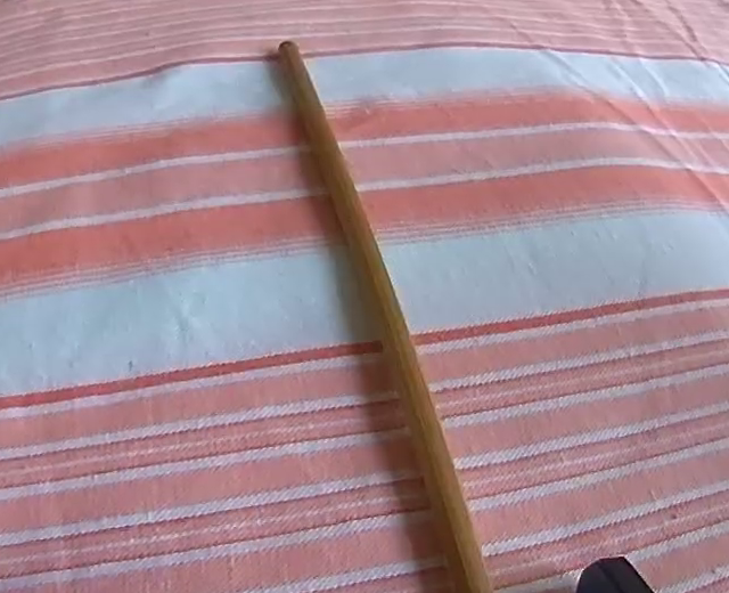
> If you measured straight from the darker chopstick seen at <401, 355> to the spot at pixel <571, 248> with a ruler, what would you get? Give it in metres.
About 0.053 m.
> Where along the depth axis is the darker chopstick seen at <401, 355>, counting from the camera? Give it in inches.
I'd estimate 5.4 in.
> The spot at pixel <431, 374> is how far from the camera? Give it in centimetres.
13.4 cm, roughly.
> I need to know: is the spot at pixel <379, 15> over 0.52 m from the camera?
No.
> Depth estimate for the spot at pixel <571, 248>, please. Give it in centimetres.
16.0 cm from the camera.
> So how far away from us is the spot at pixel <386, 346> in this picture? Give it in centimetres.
13.7 cm, roughly.
